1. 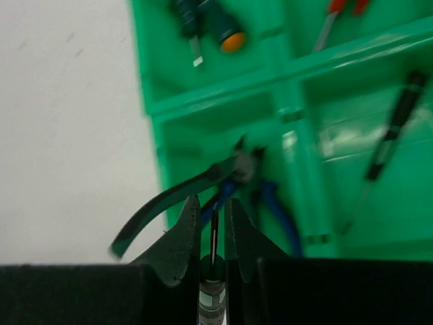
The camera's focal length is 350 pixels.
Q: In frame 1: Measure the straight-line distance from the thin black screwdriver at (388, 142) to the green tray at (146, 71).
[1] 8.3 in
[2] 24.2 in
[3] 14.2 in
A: 1
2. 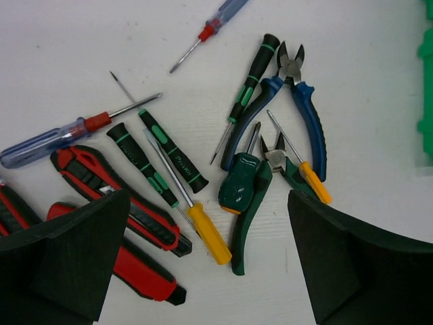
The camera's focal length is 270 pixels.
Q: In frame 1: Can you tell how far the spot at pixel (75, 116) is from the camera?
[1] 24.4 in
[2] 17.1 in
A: 2
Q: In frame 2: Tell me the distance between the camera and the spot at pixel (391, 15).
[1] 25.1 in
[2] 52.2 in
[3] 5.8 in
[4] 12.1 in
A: 4
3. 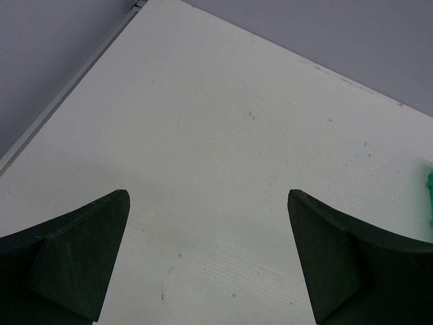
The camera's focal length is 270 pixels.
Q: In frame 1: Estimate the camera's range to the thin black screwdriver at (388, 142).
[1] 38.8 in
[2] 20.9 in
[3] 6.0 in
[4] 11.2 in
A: 4
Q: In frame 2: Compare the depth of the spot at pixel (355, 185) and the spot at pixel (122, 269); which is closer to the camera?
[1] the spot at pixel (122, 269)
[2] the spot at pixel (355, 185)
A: 1
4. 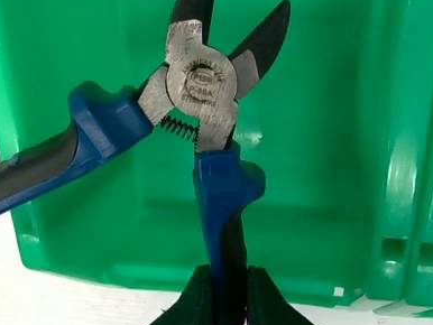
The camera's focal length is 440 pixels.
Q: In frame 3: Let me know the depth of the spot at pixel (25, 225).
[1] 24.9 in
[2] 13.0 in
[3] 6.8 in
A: 2
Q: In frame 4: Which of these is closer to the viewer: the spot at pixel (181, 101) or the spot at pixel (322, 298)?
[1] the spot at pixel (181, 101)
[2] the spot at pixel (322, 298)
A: 1
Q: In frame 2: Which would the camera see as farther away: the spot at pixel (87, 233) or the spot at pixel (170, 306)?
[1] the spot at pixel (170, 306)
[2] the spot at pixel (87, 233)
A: 1
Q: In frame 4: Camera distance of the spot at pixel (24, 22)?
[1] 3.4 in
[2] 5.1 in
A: 2
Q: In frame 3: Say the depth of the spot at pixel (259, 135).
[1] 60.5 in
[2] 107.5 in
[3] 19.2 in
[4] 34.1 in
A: 3
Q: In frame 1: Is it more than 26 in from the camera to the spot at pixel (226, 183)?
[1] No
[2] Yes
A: 1
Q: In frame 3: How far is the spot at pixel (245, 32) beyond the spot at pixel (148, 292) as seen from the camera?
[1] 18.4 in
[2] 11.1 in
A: 2
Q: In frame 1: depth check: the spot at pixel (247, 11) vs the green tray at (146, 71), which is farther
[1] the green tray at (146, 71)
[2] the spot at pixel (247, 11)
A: 2
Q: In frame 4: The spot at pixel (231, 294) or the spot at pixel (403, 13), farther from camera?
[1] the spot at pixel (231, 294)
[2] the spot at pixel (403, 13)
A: 1
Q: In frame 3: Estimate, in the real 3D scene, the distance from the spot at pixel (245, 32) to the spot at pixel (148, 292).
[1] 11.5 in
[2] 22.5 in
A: 2
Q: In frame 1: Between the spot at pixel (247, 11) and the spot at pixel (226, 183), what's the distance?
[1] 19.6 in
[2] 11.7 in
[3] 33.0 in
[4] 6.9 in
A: 4
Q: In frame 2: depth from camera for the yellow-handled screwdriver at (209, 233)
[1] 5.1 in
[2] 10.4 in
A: 2
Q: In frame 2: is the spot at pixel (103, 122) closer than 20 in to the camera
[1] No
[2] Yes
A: 2
